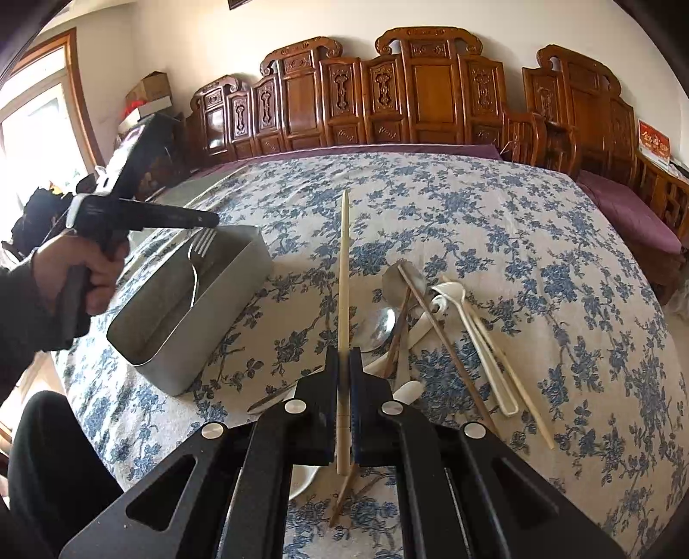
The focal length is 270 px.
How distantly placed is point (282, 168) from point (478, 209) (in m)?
0.526

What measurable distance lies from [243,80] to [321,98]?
0.627 meters

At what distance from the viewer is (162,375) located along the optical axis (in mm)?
181

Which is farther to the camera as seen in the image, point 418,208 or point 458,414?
point 418,208

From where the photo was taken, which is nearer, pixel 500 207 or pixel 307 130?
pixel 500 207

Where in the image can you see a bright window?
(39,141)

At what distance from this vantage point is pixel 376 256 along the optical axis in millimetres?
305

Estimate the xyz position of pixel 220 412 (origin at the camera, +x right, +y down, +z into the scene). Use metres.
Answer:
(-0.102, 0.102, 0.188)

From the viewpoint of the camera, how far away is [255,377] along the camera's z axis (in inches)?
8.29

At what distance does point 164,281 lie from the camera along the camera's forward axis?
0.283 meters

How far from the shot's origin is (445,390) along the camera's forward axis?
176 millimetres

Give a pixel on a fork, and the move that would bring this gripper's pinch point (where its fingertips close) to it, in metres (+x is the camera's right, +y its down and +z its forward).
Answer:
(196,268), offset (-0.205, -0.067, 0.200)

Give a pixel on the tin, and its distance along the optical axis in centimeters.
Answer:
[224, 309], 24.5 centimeters

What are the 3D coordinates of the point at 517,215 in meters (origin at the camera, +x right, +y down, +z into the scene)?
(0.268, -0.115, 0.331)

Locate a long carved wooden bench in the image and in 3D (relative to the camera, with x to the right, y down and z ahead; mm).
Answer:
[379,98], at (179, -938, 1041)

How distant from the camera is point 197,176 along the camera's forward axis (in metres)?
1.419

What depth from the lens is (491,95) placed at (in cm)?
82.2

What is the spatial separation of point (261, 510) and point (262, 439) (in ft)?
0.078

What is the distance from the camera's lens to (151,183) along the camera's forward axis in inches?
54.75

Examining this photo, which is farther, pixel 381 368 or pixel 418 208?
pixel 418 208

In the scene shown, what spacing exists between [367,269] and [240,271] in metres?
0.136
